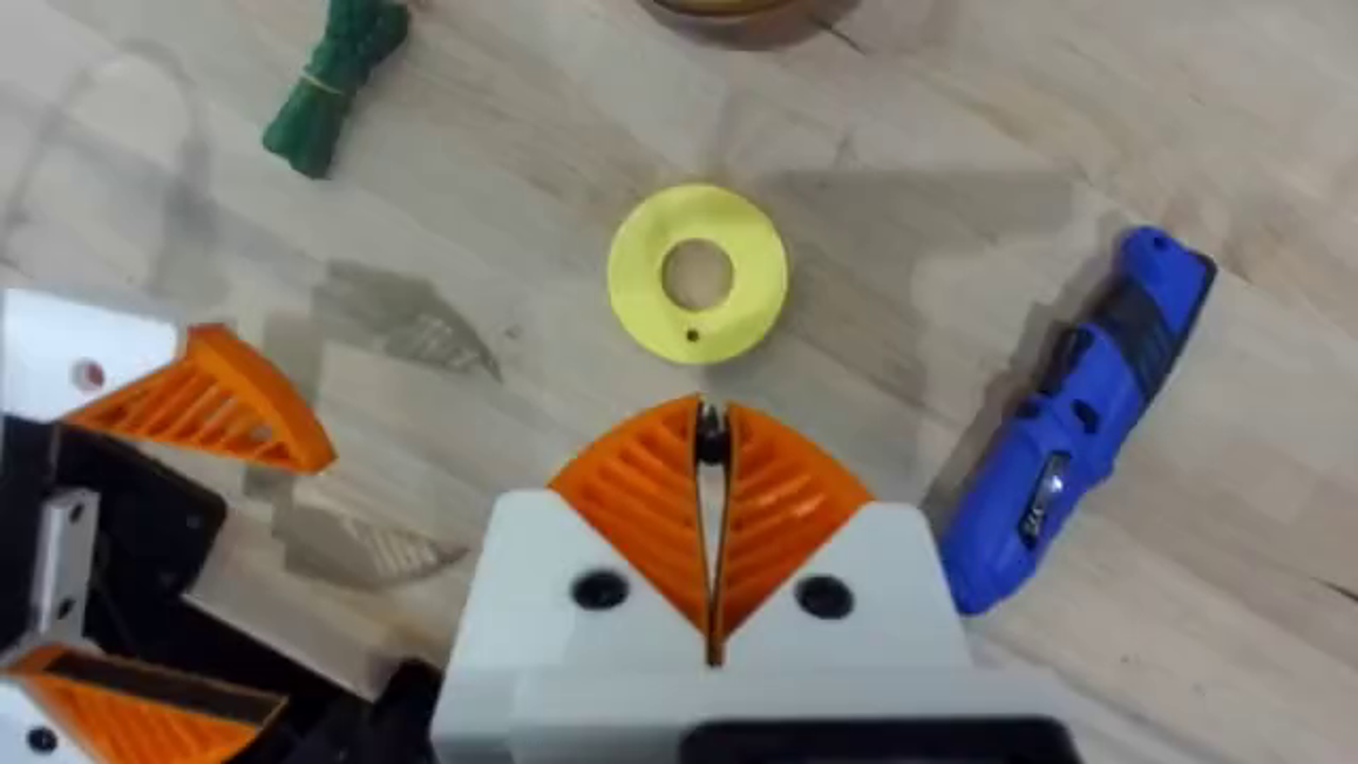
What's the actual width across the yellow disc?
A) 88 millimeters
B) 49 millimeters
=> A) 88 millimeters
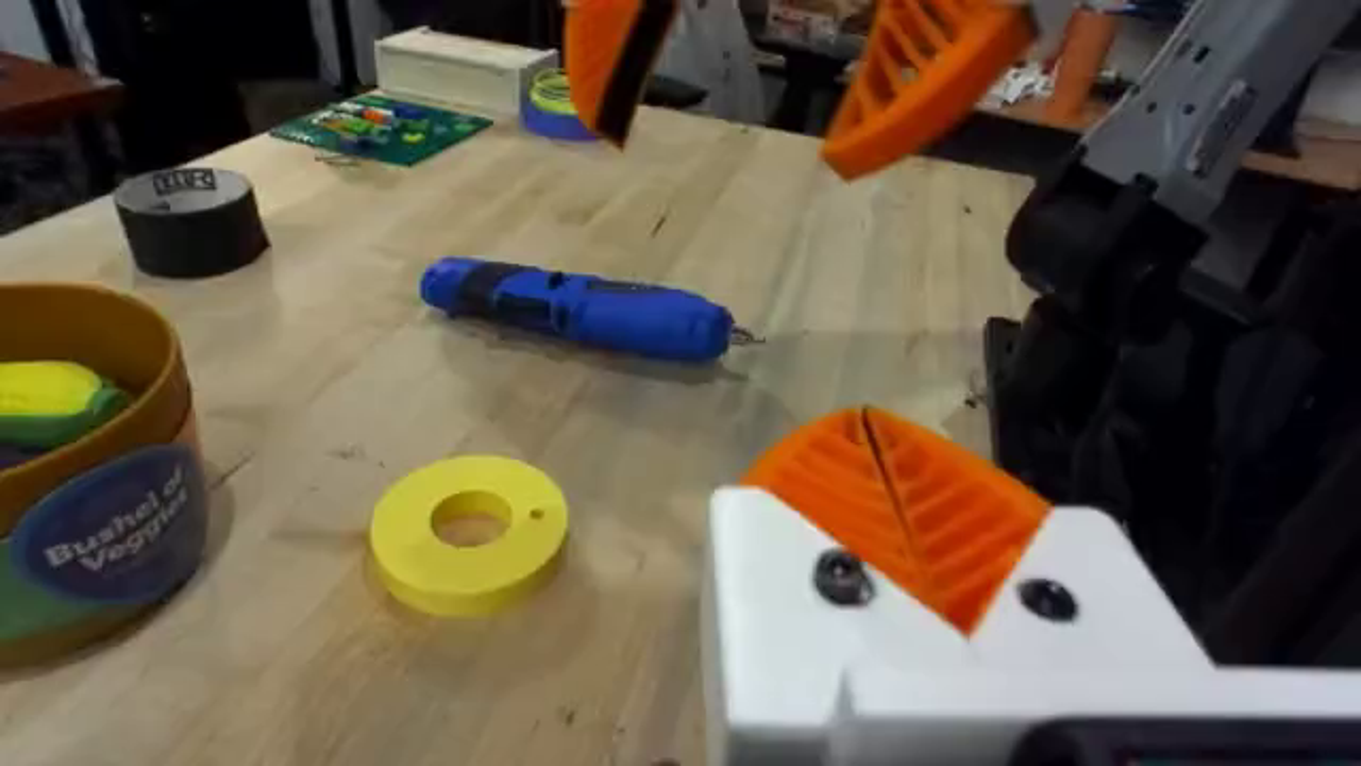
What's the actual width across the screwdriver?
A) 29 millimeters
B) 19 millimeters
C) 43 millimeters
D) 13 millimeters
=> C) 43 millimeters
